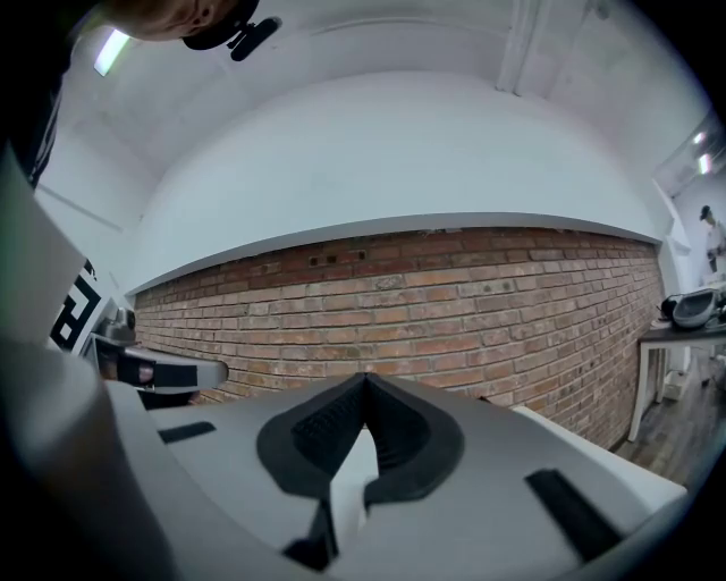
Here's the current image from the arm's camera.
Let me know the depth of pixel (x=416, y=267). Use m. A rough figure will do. 0.61
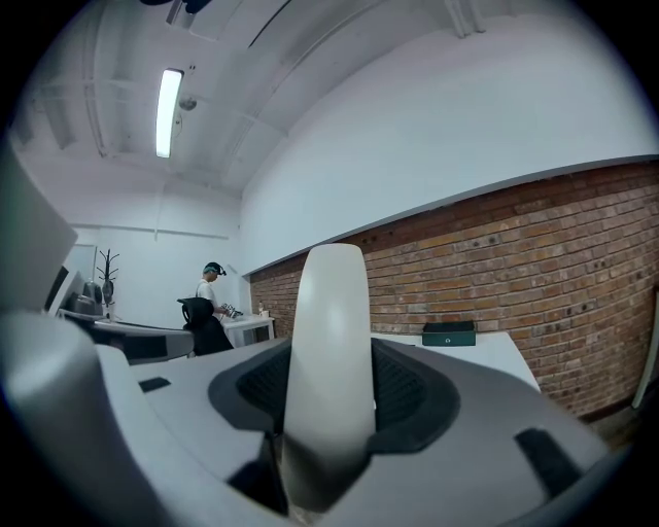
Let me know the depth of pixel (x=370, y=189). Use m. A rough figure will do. 0.89
